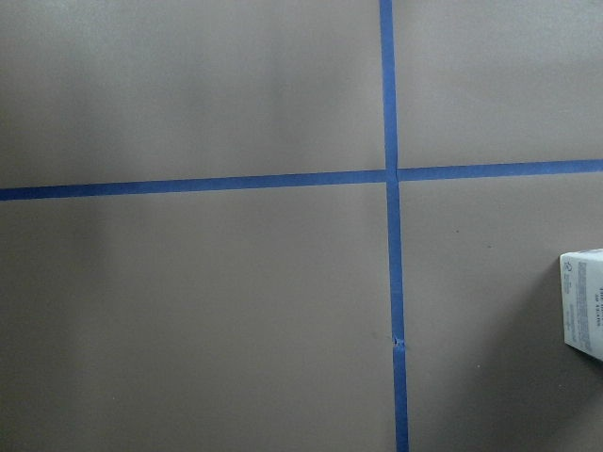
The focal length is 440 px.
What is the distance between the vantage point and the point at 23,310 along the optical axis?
364 mm

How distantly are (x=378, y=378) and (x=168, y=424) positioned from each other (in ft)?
0.577

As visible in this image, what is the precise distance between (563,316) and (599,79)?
0.186m

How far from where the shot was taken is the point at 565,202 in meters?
0.339

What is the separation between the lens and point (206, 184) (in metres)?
0.354

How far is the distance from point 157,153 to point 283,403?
22.6cm

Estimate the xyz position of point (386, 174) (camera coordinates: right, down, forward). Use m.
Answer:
(0.067, -0.043, 0.346)

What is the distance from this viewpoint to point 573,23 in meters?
0.336

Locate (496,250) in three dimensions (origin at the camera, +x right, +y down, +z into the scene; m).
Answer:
(0.152, 0.018, 0.343)

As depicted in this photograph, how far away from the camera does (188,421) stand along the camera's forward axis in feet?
1.176

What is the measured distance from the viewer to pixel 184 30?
35.2 centimetres

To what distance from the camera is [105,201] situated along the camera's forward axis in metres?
0.359

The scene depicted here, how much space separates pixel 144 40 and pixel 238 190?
144 millimetres

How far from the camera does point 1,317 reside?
36.5cm

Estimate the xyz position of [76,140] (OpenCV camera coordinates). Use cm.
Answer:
(-18.5, -7.2, 35.9)

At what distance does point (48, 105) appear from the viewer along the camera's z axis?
360mm

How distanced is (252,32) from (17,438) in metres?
0.390

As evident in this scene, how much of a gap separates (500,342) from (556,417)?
0.242ft
